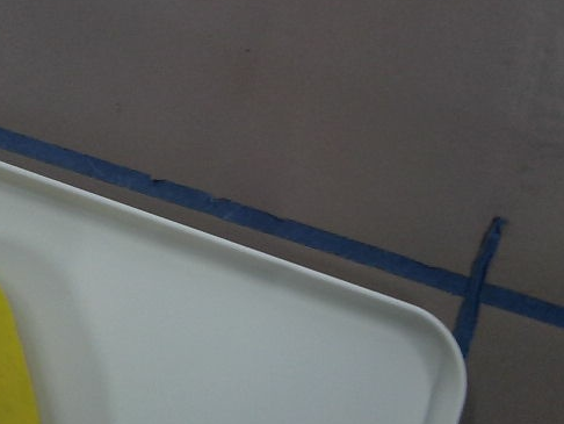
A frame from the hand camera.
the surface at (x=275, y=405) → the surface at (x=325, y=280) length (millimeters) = 62
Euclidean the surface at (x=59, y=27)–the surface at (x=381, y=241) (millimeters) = 198
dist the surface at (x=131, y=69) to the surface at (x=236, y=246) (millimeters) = 107
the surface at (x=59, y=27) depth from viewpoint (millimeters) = 276
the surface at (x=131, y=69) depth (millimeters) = 274
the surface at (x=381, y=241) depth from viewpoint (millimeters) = 268
